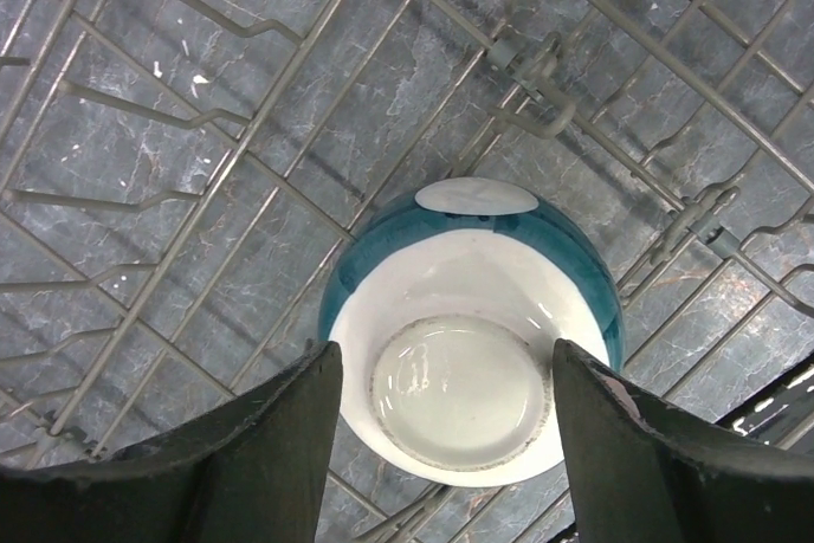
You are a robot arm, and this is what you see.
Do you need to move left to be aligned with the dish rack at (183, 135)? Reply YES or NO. YES
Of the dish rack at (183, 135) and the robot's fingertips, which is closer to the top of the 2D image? the dish rack at (183, 135)
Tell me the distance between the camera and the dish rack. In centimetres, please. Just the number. 28.0
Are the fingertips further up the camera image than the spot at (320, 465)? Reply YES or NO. YES
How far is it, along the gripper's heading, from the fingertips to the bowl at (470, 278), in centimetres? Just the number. 1.5
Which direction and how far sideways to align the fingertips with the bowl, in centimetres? 0.7 to the right
